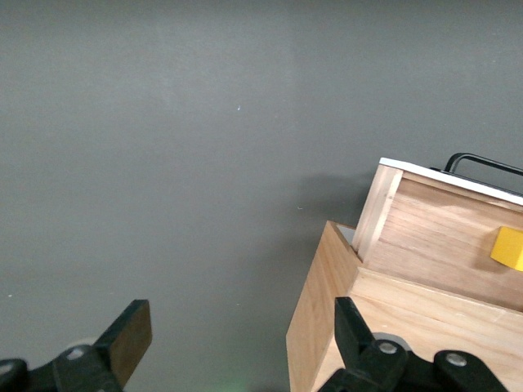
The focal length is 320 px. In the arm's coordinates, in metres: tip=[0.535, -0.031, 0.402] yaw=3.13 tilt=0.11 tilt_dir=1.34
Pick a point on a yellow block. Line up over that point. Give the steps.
Yellow block: pixel (507, 252)
Going straight down, the gripper lands at: (263, 188)
Gap right in the image ≈ 0.328 m
Gap up in the image ≈ -0.068 m
Image right, in the arm's axes = (cos(yaw), sin(yaw)) = (cos(3.13), sin(3.13)) = (-1.000, 0.012)
Image up, in the arm's axes = (-sin(yaw), cos(yaw)) = (-0.012, -1.000)
Move = gap right × image right + gap up × image up = 0.328 × (-1.000, 0.012) + (-0.068) × (-0.012, -1.000) = (-0.327, 0.072) m
New position = tip + move = (0.535, -0.031) + (-0.327, 0.072) = (0.208, 0.041) m
Length of the move = √((-0.327)² + 0.072²) = 0.335 m
Lined up to begin with (within 0.02 m)? 0.335 ≥ 0.02, so no
